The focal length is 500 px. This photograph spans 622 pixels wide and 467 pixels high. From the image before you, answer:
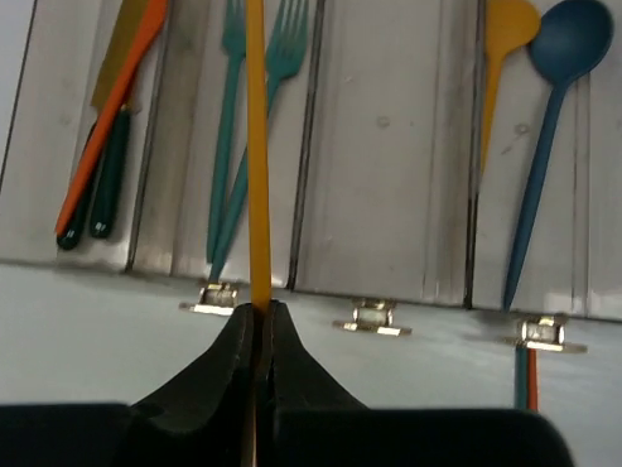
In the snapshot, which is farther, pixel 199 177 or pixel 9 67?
pixel 9 67

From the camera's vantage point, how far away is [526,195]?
11.16 inches

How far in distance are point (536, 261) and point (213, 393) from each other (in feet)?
0.80

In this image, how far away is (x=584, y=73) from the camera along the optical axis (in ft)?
0.93

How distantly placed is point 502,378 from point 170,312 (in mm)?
189

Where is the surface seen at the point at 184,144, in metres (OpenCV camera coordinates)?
(-0.078, -0.055, 0.306)

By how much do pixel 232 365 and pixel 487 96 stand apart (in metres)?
0.26

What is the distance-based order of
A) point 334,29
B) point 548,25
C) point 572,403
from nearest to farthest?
point 572,403 → point 548,25 → point 334,29

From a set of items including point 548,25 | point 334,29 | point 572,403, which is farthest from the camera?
point 334,29

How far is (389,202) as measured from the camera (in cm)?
29.3

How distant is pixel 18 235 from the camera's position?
302 millimetres

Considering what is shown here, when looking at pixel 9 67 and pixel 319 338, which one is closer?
pixel 319 338

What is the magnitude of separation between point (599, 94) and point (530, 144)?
0.05 metres

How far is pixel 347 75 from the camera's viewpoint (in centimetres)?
30.9

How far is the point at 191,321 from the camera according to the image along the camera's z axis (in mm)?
286

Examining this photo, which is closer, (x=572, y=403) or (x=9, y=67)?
(x=572, y=403)

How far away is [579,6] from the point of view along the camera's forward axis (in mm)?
285

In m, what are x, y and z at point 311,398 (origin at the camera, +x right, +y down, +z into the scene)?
(0.000, 0.027, 0.080)

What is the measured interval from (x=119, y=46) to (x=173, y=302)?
0.17 metres

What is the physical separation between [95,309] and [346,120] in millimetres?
189

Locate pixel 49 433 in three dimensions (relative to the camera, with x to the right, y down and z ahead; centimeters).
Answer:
(-1.7, 1.3, 3.1)

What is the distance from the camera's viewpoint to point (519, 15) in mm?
296

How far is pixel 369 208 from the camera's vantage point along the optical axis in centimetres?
29.3
